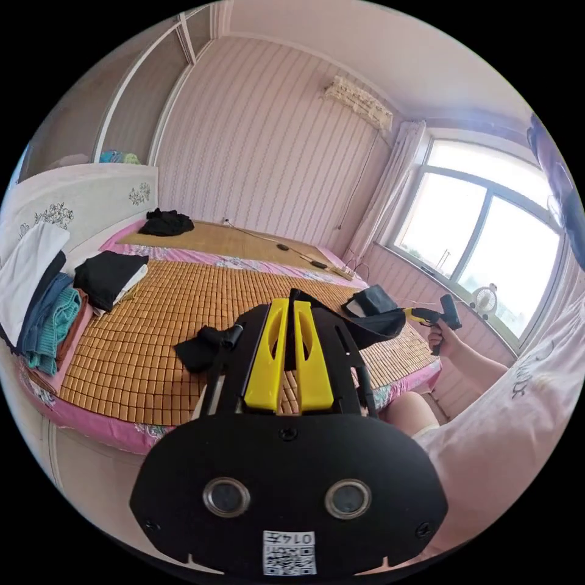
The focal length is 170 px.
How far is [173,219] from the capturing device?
50.52 inches

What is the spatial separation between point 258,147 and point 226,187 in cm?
58.6

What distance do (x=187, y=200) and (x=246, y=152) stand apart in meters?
0.867

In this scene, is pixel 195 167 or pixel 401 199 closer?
pixel 195 167

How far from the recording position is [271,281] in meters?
1.078

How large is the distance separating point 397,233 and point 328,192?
1.131m

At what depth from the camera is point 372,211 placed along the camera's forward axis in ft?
6.817

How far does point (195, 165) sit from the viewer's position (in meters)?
1.375

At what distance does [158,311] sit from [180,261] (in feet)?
1.536

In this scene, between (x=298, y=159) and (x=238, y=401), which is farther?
(x=298, y=159)

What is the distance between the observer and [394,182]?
173.1cm

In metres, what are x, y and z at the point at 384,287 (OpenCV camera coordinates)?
(1.202, -0.149, 2.107)

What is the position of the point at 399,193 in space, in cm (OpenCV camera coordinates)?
(142.3, -142.5, 181.8)

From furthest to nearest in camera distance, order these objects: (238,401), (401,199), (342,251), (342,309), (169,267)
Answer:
(342,251) > (401,199) > (342,309) > (169,267) > (238,401)

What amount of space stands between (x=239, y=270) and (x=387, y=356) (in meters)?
1.022

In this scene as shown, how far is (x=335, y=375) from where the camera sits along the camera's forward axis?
0.070 m

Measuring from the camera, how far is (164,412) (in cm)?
30.5

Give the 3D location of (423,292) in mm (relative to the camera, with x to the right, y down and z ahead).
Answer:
(1450, -71, 1620)

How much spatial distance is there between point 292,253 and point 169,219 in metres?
1.261

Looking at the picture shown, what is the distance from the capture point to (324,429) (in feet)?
0.153

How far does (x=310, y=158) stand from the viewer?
1678 mm

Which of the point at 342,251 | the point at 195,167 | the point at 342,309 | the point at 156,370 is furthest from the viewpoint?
the point at 342,251
